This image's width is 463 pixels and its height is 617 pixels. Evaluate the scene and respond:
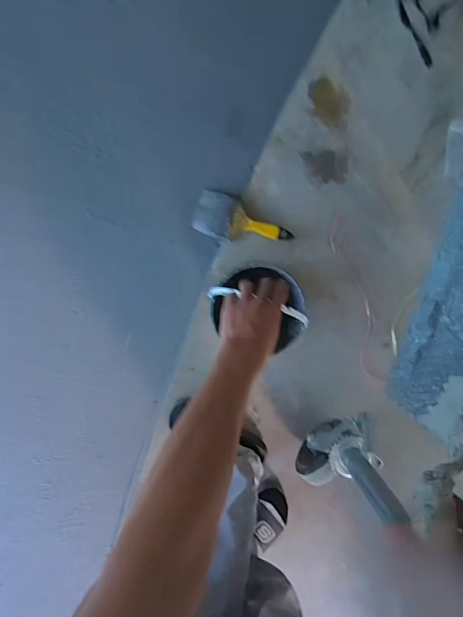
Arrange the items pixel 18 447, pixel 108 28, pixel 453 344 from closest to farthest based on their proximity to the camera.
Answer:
pixel 453 344 → pixel 108 28 → pixel 18 447

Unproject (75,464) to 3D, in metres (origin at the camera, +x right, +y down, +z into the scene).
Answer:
(-0.356, 0.356, 0.873)

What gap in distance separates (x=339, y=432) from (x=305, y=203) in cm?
49.3

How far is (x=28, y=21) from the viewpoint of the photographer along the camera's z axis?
79.6cm

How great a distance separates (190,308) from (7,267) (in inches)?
15.80

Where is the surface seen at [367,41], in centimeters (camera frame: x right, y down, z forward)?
(29.6, -58.2, 83.5)

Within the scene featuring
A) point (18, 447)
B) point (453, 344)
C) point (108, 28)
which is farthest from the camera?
point (18, 447)

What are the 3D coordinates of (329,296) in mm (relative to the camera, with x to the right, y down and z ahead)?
(226, -28, 883)

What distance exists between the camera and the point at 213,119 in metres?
0.85

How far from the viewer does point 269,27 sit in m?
0.85

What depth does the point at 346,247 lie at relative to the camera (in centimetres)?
87.9

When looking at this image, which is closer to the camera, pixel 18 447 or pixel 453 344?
pixel 453 344

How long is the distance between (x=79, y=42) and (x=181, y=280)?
0.54 m

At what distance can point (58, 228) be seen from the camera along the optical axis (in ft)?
2.74

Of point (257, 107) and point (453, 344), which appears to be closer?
point (453, 344)

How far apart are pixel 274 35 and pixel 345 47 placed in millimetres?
159

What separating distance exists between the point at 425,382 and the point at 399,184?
67.9 centimetres

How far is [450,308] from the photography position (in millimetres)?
300

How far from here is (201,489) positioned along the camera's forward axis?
0.956 feet

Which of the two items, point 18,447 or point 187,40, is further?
point 18,447

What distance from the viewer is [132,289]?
0.87 metres

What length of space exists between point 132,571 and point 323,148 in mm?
850

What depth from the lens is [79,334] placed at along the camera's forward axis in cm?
84.6
